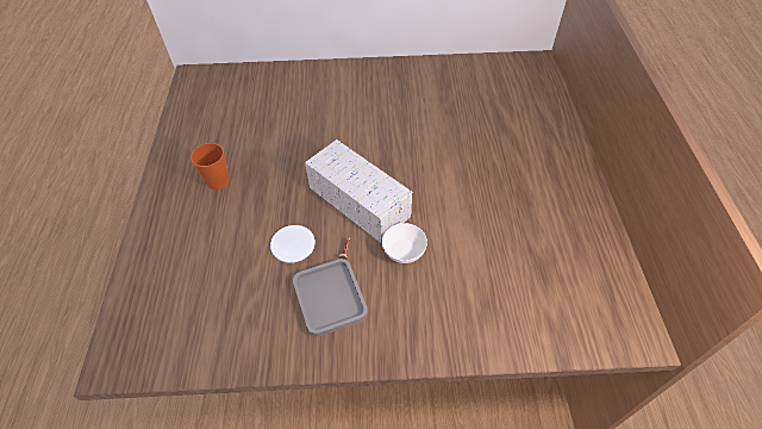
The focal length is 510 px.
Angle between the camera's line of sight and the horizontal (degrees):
53 degrees
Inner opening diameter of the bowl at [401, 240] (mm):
98mm
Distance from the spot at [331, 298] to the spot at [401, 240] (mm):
214mm
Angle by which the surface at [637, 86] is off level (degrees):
90 degrees
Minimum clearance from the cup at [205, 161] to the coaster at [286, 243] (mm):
206mm
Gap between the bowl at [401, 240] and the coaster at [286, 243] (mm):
162mm
